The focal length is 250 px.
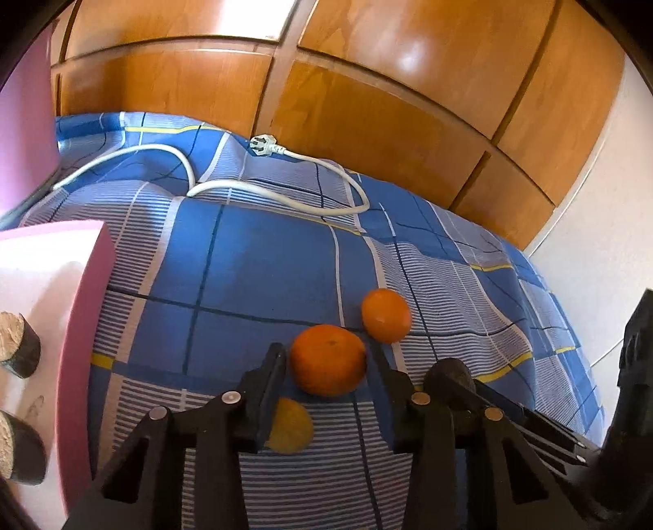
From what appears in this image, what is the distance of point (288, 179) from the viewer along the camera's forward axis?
0.853 feet

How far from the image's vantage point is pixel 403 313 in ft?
0.53

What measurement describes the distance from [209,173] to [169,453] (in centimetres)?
26.5

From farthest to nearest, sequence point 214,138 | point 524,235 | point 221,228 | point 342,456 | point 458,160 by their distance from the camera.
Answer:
point 524,235 → point 458,160 → point 214,138 → point 221,228 → point 342,456

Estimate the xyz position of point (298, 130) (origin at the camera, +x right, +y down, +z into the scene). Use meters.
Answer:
(-0.038, -0.221, 0.313)

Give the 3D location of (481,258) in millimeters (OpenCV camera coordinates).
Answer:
(251, -40, 342)

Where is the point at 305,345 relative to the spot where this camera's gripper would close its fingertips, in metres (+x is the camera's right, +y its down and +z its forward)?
(-0.009, -0.005, -0.013)

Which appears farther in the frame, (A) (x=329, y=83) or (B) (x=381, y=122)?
(B) (x=381, y=122)

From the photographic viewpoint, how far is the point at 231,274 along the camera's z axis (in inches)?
6.32

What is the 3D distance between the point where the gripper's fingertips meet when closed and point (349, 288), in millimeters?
72

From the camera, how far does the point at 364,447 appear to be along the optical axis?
0.12 m

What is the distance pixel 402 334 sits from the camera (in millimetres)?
163

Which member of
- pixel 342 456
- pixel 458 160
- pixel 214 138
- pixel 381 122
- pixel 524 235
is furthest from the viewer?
pixel 524 235

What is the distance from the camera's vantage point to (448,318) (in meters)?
0.22

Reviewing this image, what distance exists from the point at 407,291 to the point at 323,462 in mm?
163

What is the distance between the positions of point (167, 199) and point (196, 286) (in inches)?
3.18

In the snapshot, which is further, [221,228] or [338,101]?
[338,101]

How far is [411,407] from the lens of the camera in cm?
7.1

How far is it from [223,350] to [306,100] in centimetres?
33.0

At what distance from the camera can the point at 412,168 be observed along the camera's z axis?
1.249ft

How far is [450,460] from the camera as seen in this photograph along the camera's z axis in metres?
0.05

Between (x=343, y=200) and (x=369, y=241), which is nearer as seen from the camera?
(x=369, y=241)

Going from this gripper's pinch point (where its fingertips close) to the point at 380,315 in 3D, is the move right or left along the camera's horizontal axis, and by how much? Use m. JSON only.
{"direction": "right", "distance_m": 0.036}

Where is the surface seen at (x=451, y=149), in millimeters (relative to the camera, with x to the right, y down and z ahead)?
(225, -237, 354)

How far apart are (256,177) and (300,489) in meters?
0.28

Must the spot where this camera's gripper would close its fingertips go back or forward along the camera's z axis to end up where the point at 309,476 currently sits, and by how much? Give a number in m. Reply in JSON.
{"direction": "back", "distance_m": 0.034}

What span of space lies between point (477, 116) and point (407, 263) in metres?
0.33
